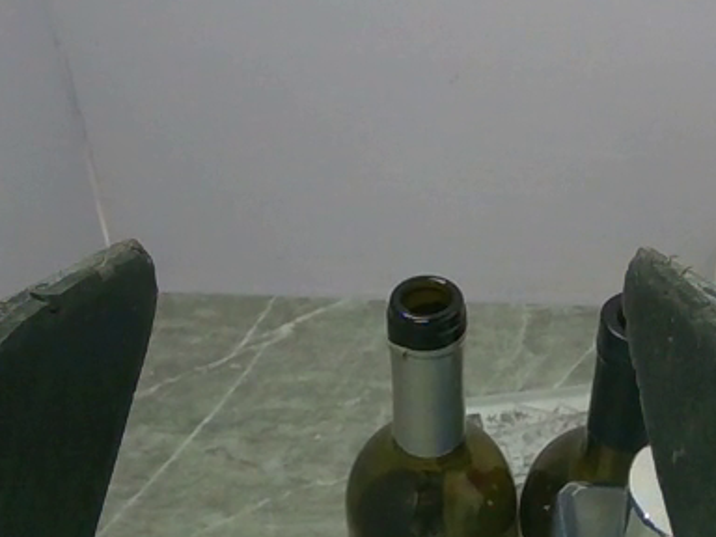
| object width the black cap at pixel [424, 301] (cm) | 2.8 |
